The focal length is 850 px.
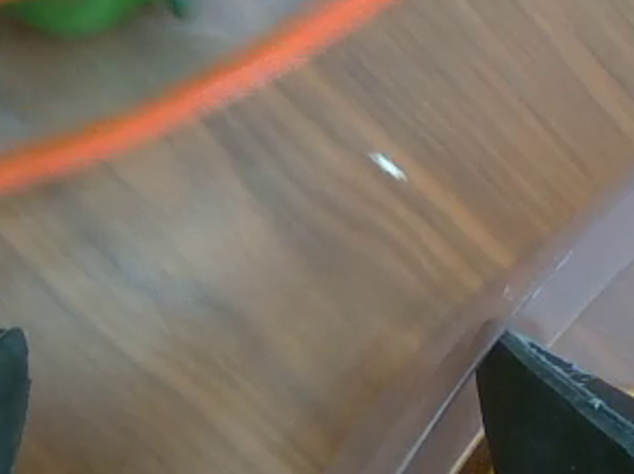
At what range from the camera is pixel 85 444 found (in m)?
0.212

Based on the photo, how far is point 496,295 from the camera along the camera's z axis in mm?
266

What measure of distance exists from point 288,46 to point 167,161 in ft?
0.166

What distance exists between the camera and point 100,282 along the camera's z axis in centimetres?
21.8

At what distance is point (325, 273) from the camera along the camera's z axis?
244 mm

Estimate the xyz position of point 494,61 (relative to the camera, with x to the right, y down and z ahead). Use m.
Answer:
(0.056, -0.056, 0.275)

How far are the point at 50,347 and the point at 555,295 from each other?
6.13 inches

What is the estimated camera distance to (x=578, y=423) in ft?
0.343

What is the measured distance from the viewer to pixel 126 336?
21.9 cm

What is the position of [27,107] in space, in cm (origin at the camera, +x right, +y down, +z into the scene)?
(-7.5, -3.4, 21.6)

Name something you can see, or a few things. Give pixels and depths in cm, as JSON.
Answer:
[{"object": "bowl", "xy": [407, 459], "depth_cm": 24.2}]

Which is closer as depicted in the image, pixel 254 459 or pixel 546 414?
pixel 546 414

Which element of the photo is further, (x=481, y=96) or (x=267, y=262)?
(x=481, y=96)

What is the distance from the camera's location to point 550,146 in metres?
0.280

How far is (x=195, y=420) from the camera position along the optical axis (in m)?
0.224

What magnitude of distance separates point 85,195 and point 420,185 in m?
0.100

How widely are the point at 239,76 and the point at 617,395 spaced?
156mm

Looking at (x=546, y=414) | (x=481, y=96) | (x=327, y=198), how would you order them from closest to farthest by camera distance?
(x=546, y=414) → (x=327, y=198) → (x=481, y=96)
